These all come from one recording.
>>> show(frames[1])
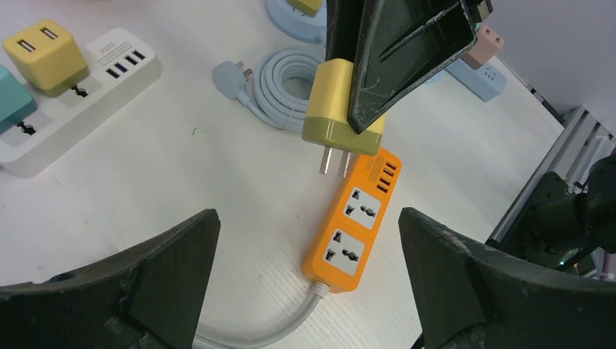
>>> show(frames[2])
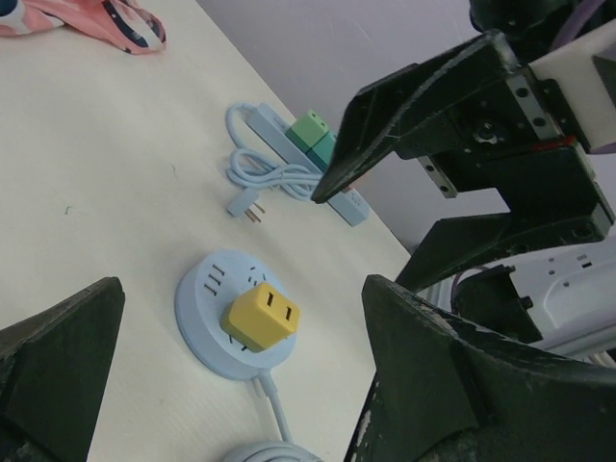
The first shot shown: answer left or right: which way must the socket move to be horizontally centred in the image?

right

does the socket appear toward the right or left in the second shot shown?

left

